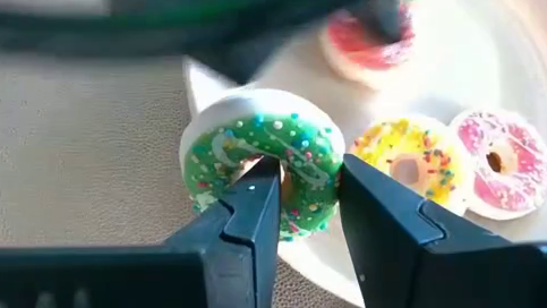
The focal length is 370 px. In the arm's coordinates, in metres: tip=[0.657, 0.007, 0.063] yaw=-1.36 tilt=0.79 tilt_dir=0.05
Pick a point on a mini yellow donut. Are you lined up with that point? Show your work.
Mini yellow donut: at (402, 163)
Going straight down, the gripper lands at: (313, 168)
Error right in the picture ≈ 0.046 m
Error up in the picture ≈ 0.012 m
Picture right, in the arm's axes = (cos(yaw), sin(yaw)) = (cos(-1.36), sin(-1.36)) = (0.209, -0.978)
Picture up, in the arm's axes = (-sin(yaw), cos(yaw)) = (0.978, 0.209)
Move = error right × picture right + error up × picture up = 0.046 × (0.209, -0.978) + 0.012 × (0.978, 0.209) = (0.021, -0.042) m
Target = tip + move = (0.657, 0.007) + (0.021, -0.042) = (0.678, -0.035) m
Distance to move = √(0.021² + (-0.042)²) = 0.047 m
Lined up (within 0.02 m)? 0.047 ≥ 0.02, so no
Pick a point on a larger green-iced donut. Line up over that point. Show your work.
Larger green-iced donut: at (290, 144)
Going straight down, the gripper lands at: (313, 168)
Error right in the picture ≈ -0.011 m
Error up in the picture ≈ 0.000 m
Picture right, in the arm's axes = (cos(yaw), sin(yaw)) = (cos(-1.36), sin(-1.36)) = (0.209, -0.978)
Picture up, in the arm's axes = (-sin(yaw), cos(yaw)) = (0.978, 0.209)
Move = error right × picture right + error up × picture up = -0.011 × (0.209, -0.978) + 0.000 × (0.978, 0.209) = (-0.002, 0.011) m
Target = tip + move = (0.657, 0.007) + (-0.002, 0.011) = (0.655, 0.018) m
Distance to move = √((-0.002)² + 0.011²) = 0.011 m
Lined up before the move (within 0.02 m)? 0.011 < 0.02, so yes
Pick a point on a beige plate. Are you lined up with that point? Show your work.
Beige plate: at (545, 48)
Going straight down, the gripper lands at: (313, 168)
Error right in the picture ≈ 0.137 m
Error up in the picture ≈ 0.078 m
Picture right, in the arm's axes = (cos(yaw), sin(yaw)) = (cos(-1.36), sin(-1.36)) = (0.209, -0.978)
Picture up, in the arm's axes = (-sin(yaw), cos(yaw)) = (0.978, 0.209)
Move = error right × picture right + error up × picture up = 0.137 × (0.209, -0.978) + 0.078 × (0.978, 0.209) = (0.105, -0.118) m
Target = tip + move = (0.657, 0.007) + (0.105, -0.118) = (0.762, -0.111) m
Distance to move = √(0.105² + (-0.118)²) = 0.158 m
Lined up (within 0.02 m)? 0.158 ≥ 0.02, so no
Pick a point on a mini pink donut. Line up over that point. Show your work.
Mini pink donut: at (500, 161)
Going straight down, the gripper lands at: (313, 168)
Error right in the picture ≈ 0.094 m
Error up in the picture ≈ 0.016 m
Picture right, in the arm's axes = (cos(yaw), sin(yaw)) = (cos(-1.36), sin(-1.36)) = (0.209, -0.978)
Picture up, in the arm's axes = (-sin(yaw), cos(yaw)) = (0.978, 0.209)
Move = error right × picture right + error up × picture up = 0.094 × (0.209, -0.978) + 0.016 × (0.978, 0.209) = (0.035, -0.089) m
Target = tip + move = (0.657, 0.007) + (0.035, -0.089) = (0.692, -0.082) m
Distance to move = √(0.035² + (-0.089)²) = 0.096 m
Lined up before the move (within 0.02 m)? 0.096 ≥ 0.02, so no
